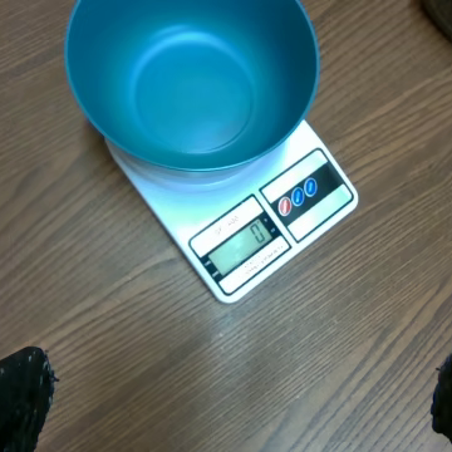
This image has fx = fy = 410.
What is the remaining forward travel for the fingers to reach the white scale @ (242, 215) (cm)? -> 23.2 cm
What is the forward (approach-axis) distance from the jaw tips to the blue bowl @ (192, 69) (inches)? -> 11.0 in
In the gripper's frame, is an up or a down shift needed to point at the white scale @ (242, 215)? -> down
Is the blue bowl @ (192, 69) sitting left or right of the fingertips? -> left
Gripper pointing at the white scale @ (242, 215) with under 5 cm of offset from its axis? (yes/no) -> no
